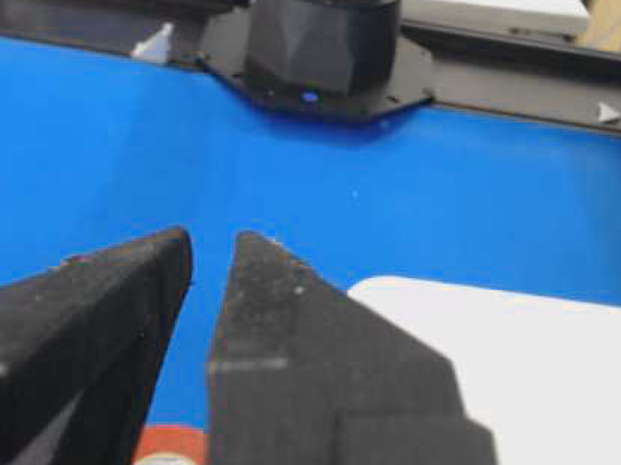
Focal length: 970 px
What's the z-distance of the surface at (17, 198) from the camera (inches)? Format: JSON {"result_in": 24.9}
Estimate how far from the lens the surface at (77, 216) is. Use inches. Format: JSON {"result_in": 24.6}
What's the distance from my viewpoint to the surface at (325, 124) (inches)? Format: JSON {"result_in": 30.2}
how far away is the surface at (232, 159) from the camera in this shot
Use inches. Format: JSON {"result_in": 27.8}
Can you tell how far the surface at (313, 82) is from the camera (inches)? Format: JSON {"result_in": 30.2}
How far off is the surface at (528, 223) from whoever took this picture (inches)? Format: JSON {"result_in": 27.2}
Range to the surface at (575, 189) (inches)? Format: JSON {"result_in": 29.1}
